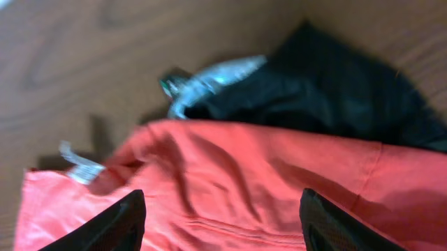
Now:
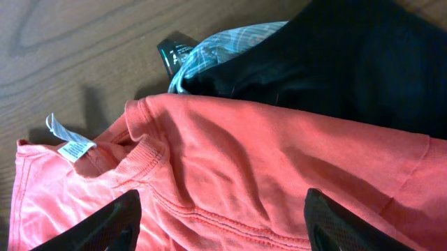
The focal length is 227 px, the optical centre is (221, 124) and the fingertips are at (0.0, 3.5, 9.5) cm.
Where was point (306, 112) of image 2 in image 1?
[285, 128]
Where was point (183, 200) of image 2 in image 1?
[187, 210]
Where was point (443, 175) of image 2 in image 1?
[394, 173]
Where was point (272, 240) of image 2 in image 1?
[265, 239]
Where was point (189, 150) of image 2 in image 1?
[191, 167]
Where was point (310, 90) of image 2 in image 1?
[288, 111]
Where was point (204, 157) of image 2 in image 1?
[204, 172]
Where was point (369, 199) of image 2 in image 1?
[341, 197]
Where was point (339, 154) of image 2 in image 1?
[314, 162]
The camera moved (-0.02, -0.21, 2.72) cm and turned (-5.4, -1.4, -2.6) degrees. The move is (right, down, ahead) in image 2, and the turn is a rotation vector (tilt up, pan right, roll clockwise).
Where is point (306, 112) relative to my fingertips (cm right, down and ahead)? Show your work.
Match in image 1: (285, 128)
Lens distortion: small
With the camera's turn undone = (285, 128) rotated by (5.4, 1.4, 2.6) degrees = (291, 110)
Disparity in x = 291 − 306 = -15 px
Pixels from centre = 291 − 221 = 70 px
Depth = (focal length × move right − pixels from centre × move ahead) / disparity = (227 × (-0.02) − 70 × 2.72) / (-15) = (-4.54 − 190.4) / (-15) = -194.94 / (-15) = 13.0 cm
Right of the camera = (x − centre x) × depth / focal length = (306 − 221) × 13.0 / 227 = 4.9 cm
Down from the camera = (y − centre y) × depth / focal length = (112 − 124) × 13.0 / 227 = -0.7 cm
Offset = (right, down, depth) − fingertips = (4.9, -0.7, 13.0) − (0.0, 3.5, 9.5) = (4.9, -4.2, 3.5) cm
Would closing now pinch that exact spot? no
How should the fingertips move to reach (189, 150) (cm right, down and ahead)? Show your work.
Match in image 1: (191, 167)
Lens distortion: small
With the camera's turn undone = (191, 167) rotated by (5.4, 1.4, 2.6) degrees = (196, 144)
Disparity in x = 196 − 189 = 7 px, too small to triangulate
Depth ≈ 15.5 cm
Right of the camera = (x − centre x) × depth / focal length = (189 − 221) × 15.5 / 227 = -2.2 cm
Down from the camera = (y − centre y) × depth / focal length = (150 − 124) × 15.5 / 227 = 1.8 cm
Offset = (right, down, depth) − fingertips = (-2.2, 1.8, 15.5) − (0.0, 3.5, 9.5) = (-2.2, -1.7, 6.0) cm
Would closing now pinch that exact spot? no
